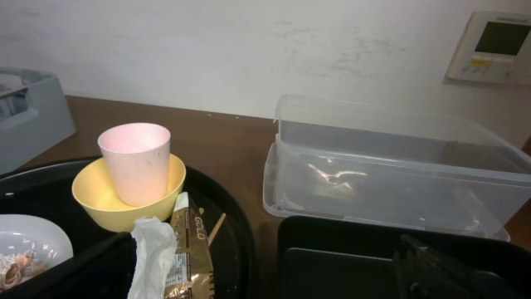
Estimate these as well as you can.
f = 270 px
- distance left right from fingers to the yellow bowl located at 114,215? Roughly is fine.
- Estimate: 6 inches left.
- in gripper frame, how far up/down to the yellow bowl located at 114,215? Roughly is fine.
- The gripper's vertical error to the yellow bowl located at 114,215, expressed in its own frame, is 4 inches down.
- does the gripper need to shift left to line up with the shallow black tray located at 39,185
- Yes.
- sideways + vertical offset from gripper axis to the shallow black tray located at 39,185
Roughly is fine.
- To line the gripper up with the shallow black tray located at 39,185 in its own frame, it should move 12 inches left and 5 inches down.
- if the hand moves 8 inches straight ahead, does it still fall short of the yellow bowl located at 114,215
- No.
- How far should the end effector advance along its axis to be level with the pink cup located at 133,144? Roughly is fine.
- The pink cup located at 133,144 is 9 inches ahead.
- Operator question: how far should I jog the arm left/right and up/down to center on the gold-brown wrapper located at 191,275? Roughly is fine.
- Move 2 inches left and 5 inches down to align with the gold-brown wrapper located at 191,275.
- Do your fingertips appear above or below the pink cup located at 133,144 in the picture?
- The fingertips appear below the pink cup located at 133,144 in the picture.
